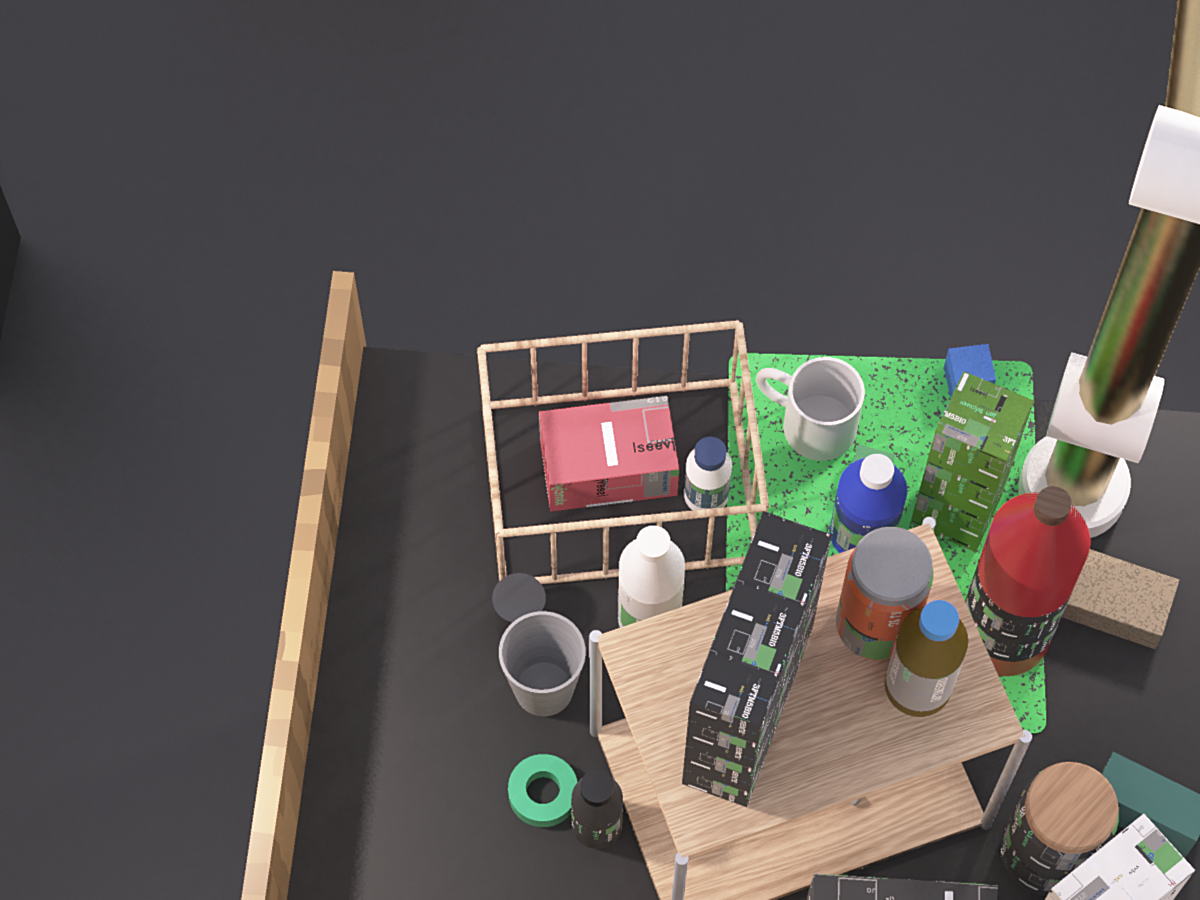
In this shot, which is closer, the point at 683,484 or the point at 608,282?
the point at 683,484

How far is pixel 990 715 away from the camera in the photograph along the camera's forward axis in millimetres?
2257

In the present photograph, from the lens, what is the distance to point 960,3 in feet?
13.02

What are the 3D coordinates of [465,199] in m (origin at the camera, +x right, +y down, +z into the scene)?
(-0.192, -0.357, 3.827)

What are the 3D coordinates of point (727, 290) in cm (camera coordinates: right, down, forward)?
(17.9, -22.4, 376.6)

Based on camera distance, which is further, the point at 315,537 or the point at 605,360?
the point at 605,360

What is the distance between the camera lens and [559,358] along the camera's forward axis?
372.1cm

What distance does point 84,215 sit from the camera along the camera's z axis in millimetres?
3815

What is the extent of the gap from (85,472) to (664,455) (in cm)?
132.5

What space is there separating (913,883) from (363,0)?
6.593 feet

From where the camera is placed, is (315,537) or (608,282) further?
(608,282)

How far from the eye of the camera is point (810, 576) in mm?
2086

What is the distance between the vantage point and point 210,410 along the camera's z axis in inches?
145.16

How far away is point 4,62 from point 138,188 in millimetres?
299

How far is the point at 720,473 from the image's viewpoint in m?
2.54

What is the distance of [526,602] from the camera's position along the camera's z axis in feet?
8.23

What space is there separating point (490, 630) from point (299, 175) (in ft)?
4.72

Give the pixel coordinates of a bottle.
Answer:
[867, 500]
